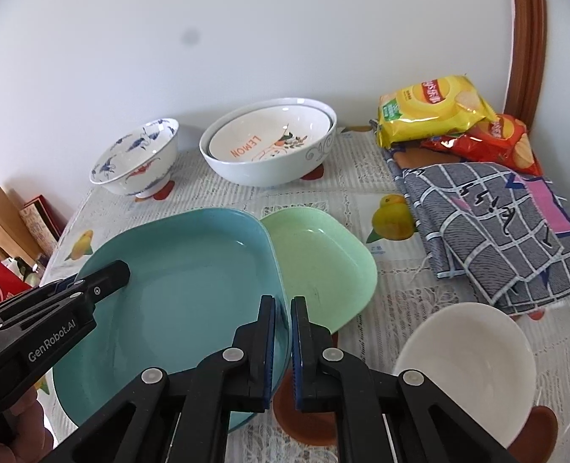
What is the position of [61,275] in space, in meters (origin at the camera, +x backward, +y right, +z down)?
(-0.323, -0.387, 0.074)

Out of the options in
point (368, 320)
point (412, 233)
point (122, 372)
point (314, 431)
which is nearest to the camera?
point (122, 372)

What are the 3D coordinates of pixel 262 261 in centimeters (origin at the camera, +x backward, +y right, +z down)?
(-15.5, -1.3, 1.8)

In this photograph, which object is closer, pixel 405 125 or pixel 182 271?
pixel 182 271

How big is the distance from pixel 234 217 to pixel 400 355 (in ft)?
0.457

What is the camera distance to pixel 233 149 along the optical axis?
39.9cm

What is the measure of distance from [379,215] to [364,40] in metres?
0.310

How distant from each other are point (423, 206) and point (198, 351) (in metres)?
0.242

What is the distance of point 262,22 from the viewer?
12.72 inches

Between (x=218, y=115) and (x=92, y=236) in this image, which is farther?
(x=218, y=115)

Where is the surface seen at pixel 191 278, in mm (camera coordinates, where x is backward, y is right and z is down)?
(-155, -58, 29)

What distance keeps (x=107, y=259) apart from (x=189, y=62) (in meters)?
0.387

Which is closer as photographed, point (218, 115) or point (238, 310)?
point (238, 310)

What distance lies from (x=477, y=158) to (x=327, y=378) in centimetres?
39.2

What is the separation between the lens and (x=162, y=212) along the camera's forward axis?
37.0 cm

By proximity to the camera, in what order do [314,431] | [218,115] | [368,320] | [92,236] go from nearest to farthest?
[314,431] → [368,320] → [92,236] → [218,115]

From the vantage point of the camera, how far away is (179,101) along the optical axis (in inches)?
16.65

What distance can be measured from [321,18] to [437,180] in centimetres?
31.5

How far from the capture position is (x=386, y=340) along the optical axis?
8.01 inches

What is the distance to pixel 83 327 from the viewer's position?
0.089 metres

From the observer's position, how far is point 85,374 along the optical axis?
108 mm

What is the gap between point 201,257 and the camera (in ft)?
0.538

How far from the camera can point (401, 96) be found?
333 millimetres
